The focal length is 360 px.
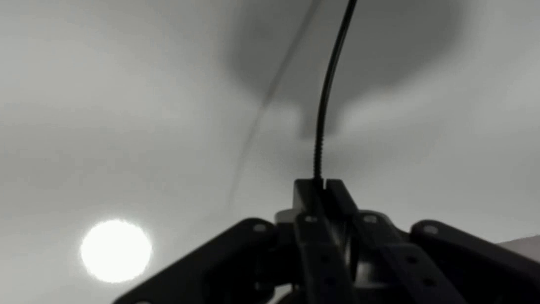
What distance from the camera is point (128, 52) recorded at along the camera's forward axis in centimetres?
19.2

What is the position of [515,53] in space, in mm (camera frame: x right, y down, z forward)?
(151, -60, 232)

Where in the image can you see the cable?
[329, 78]

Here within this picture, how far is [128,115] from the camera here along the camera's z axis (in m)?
0.20

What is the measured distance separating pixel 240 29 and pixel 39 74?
108mm

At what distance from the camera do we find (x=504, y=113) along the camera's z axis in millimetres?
241

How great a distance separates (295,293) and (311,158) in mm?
135

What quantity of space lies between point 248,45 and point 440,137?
0.14 m

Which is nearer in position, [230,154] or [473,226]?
[230,154]

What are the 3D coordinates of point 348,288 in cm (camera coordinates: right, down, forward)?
(1.9, 3.2, 8.6)

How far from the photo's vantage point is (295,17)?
0.20 meters

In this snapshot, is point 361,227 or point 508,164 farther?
point 508,164

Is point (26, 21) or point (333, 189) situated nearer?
point (333, 189)

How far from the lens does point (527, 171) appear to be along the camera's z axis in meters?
0.26

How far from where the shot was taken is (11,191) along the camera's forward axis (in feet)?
0.65

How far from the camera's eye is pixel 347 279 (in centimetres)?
9.0

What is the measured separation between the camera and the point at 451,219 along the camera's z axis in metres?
0.26

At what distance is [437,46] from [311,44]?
77mm
